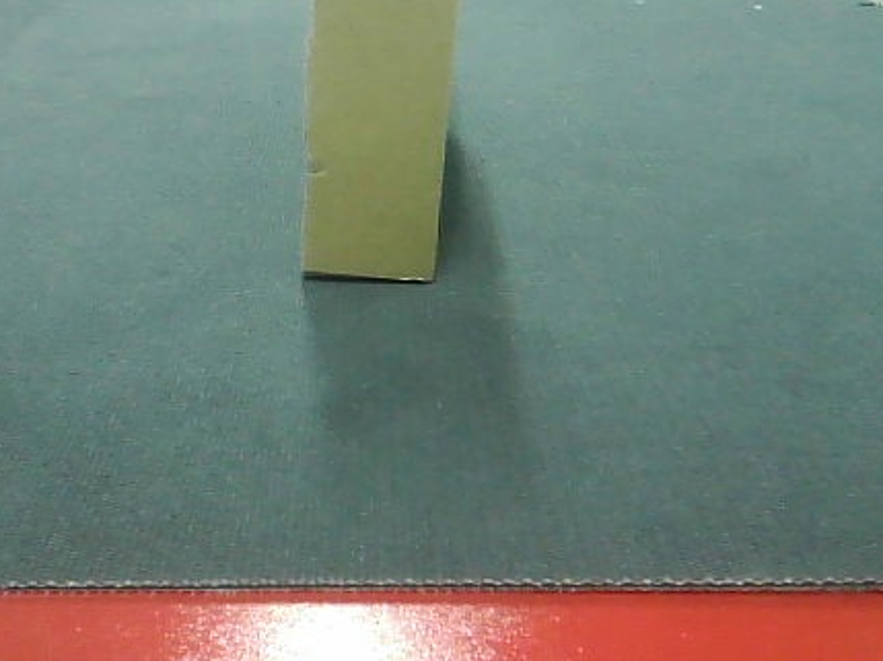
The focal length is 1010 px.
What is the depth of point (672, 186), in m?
0.517
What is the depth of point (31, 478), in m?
0.304
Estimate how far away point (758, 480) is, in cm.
29.5
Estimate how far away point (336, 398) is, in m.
0.341
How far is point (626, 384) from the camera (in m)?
0.346
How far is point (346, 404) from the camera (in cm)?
34.0
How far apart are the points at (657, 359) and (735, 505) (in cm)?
8.4
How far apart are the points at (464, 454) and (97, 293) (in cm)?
18.5
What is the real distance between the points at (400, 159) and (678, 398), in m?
0.133
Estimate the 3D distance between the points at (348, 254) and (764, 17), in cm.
63.1
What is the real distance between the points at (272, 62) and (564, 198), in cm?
34.6
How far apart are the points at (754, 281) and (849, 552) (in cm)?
17.0
